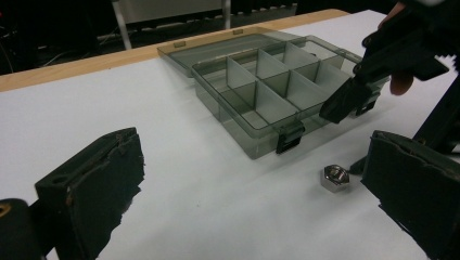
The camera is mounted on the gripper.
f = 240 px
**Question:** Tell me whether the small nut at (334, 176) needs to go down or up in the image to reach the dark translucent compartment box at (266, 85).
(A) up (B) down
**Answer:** A

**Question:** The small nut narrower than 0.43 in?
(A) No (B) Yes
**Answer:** A

